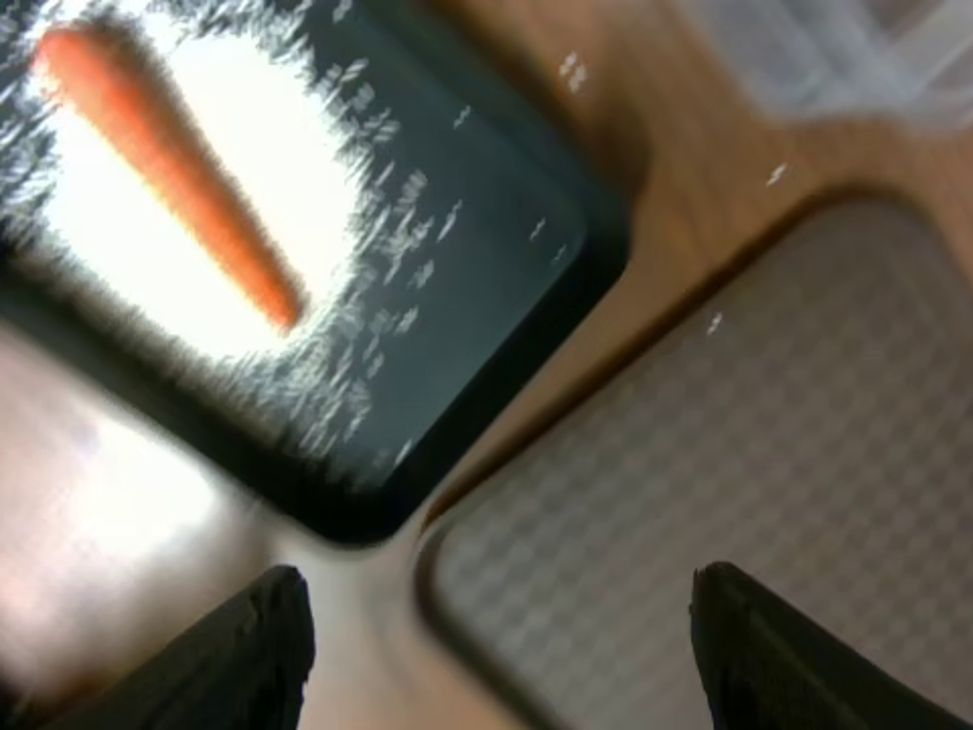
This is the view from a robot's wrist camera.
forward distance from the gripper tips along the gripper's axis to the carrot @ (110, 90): 19.5 centimeters
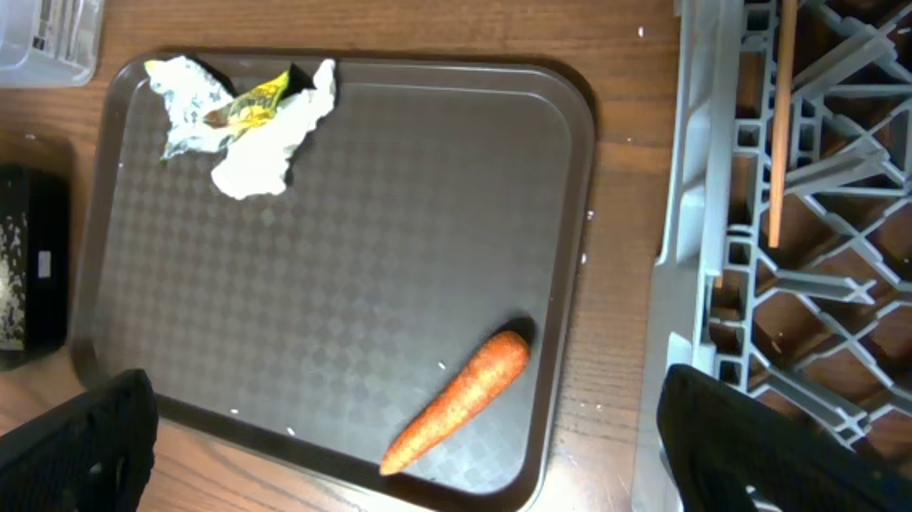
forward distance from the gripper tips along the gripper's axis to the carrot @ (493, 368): 18.0 centimeters
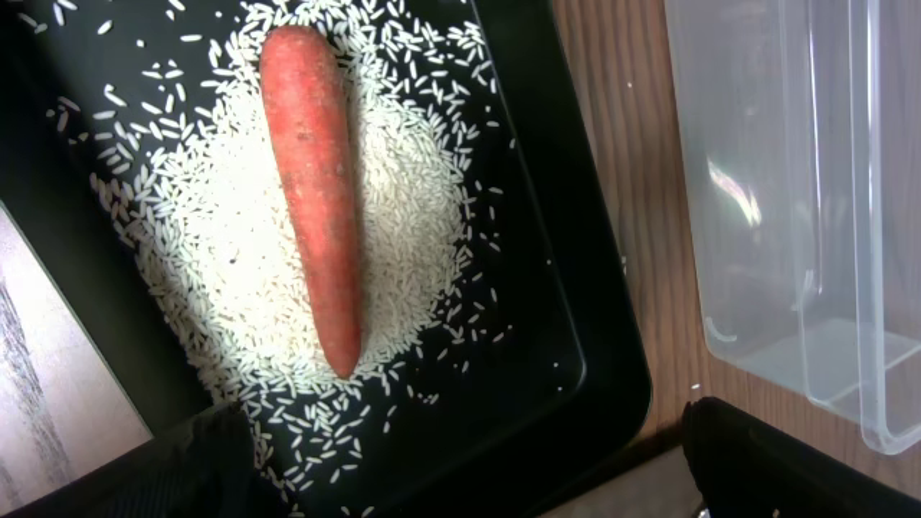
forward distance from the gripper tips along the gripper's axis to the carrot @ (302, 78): 9.6 centimeters
